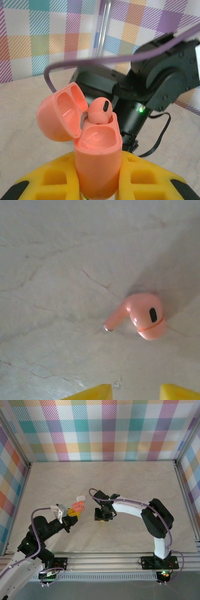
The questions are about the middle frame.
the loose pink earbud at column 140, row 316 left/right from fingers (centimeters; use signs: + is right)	0.2
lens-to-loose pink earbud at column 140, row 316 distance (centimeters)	9.8
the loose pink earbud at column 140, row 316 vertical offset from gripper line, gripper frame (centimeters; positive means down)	-2.8
